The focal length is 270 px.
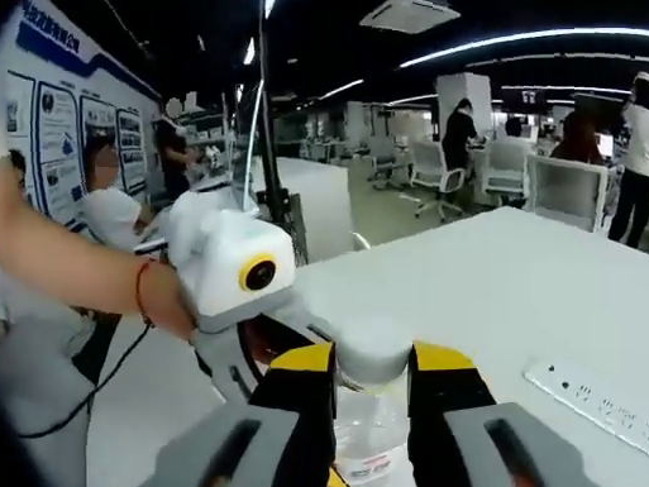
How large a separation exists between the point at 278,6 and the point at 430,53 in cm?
289.1

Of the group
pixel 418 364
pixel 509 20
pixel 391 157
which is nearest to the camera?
pixel 418 364

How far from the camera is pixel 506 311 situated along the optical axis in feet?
1.11

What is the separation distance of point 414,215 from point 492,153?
1.19m

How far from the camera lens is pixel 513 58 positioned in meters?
3.29

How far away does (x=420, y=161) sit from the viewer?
2.88m

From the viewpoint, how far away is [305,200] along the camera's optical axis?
192.3cm

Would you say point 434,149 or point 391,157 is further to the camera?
point 391,157

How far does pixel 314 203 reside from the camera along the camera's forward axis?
194.8cm

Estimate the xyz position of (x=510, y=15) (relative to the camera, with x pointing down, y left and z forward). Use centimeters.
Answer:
(-302.0, -231.1, 184.9)

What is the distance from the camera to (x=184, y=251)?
14.1 cm

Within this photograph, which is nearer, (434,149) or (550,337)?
(550,337)

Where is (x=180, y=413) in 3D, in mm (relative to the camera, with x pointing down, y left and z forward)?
(210, 188, 245)

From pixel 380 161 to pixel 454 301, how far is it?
4523 mm

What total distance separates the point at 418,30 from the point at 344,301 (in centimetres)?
384.9

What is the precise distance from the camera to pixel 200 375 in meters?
0.31

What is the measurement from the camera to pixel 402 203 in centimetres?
357.1
